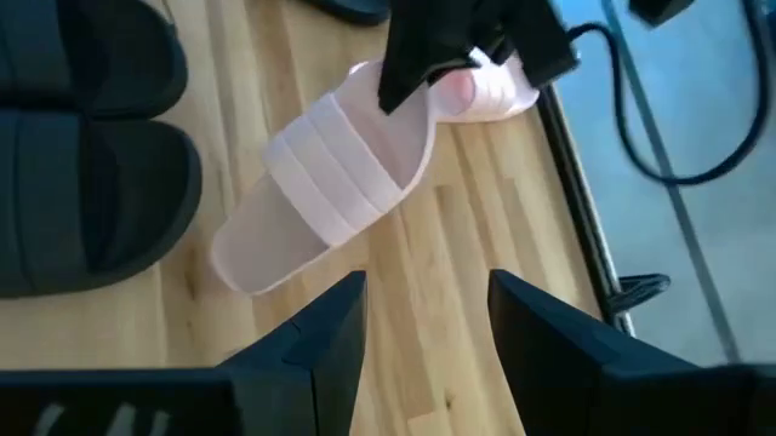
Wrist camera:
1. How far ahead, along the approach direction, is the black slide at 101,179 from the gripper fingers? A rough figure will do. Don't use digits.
Thirteen centimetres
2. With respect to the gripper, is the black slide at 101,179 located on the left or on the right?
Left
